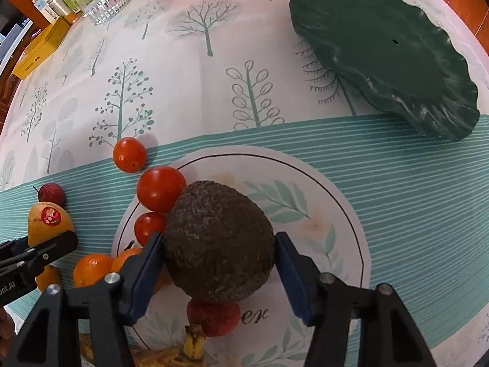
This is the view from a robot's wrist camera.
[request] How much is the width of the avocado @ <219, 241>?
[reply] 5.4 centimeters
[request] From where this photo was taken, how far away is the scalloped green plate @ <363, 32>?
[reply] 14.4 centimeters
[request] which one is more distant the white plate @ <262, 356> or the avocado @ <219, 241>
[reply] the white plate
